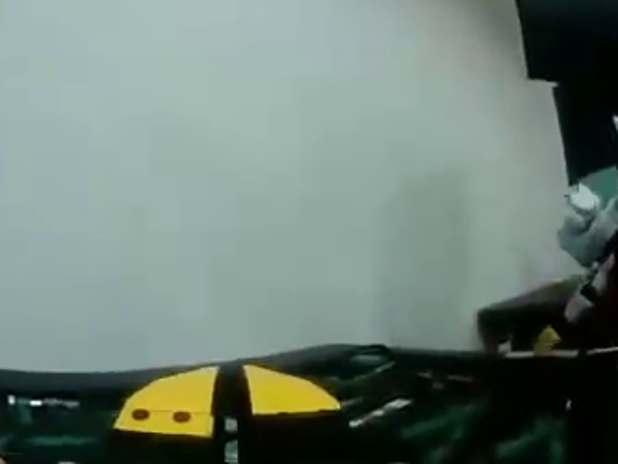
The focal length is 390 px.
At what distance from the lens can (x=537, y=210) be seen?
189.8 cm

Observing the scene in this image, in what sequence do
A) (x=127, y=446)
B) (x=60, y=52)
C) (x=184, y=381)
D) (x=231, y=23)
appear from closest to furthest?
1. (x=127, y=446)
2. (x=184, y=381)
3. (x=60, y=52)
4. (x=231, y=23)

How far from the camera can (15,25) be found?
48.0 centimetres

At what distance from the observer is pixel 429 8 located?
1.429 m

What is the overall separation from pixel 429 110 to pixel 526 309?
749mm

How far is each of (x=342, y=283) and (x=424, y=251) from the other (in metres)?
0.347

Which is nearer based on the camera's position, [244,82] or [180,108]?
[180,108]

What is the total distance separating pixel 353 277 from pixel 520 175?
1.328 meters

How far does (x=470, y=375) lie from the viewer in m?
0.396

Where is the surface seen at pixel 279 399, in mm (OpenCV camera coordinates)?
(-6, 40, 88)

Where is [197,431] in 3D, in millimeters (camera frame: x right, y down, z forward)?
(-21, 42, 72)

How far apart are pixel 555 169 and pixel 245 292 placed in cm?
246.1

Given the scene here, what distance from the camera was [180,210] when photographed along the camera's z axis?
0.673 meters

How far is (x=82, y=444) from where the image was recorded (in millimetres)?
201

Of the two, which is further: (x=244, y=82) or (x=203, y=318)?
(x=244, y=82)

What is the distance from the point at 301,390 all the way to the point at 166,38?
78.1 cm

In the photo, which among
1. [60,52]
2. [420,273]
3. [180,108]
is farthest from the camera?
[420,273]

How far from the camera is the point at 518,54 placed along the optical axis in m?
2.142

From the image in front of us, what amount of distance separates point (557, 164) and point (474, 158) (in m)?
1.475

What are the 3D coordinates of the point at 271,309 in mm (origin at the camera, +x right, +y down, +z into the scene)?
(-72, 155, 777)

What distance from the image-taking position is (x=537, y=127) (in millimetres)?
2142

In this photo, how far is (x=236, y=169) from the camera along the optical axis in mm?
760

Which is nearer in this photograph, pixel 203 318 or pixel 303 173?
pixel 203 318
